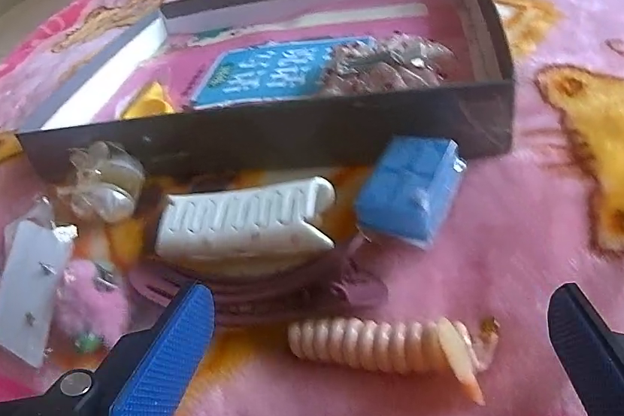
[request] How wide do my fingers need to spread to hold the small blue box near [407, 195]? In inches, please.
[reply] roughly 1.3 in
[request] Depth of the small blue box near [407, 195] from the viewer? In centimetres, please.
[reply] roughly 17.7 cm
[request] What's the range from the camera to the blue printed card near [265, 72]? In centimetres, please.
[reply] roughly 31.2 cm
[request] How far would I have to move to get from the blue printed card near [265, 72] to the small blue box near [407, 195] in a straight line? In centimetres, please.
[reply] roughly 17.9 cm
